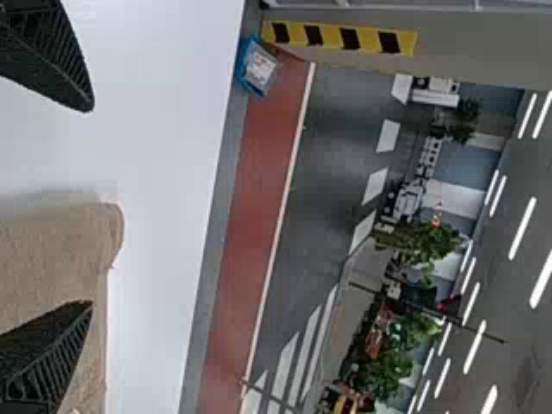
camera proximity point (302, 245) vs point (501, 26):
point (501, 26)
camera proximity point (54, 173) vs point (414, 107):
point (54, 173)
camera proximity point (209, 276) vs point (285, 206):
point (209, 276)
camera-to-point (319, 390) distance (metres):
7.52
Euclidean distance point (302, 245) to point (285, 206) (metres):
0.91
